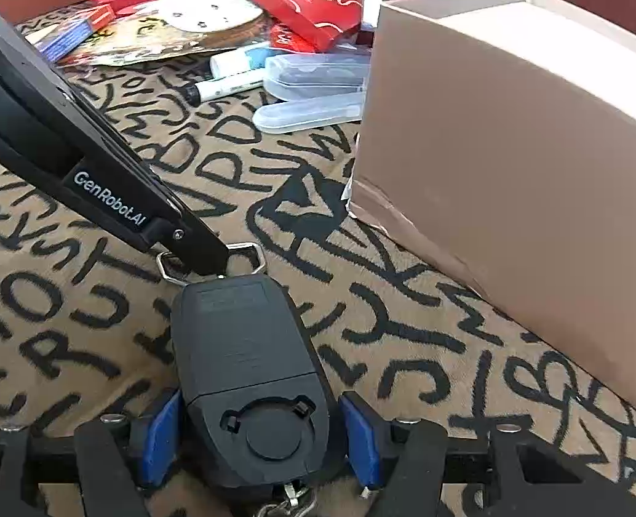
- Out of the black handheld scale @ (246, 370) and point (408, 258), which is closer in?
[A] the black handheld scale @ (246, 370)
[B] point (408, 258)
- A
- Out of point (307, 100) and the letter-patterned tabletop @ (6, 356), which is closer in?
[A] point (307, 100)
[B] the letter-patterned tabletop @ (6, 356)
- B
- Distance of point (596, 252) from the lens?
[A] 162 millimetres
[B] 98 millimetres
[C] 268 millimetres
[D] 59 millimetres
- A
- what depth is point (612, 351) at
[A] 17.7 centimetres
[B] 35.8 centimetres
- A
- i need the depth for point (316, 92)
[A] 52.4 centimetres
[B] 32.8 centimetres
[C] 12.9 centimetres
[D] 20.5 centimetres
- B
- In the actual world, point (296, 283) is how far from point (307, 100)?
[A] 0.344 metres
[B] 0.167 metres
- B
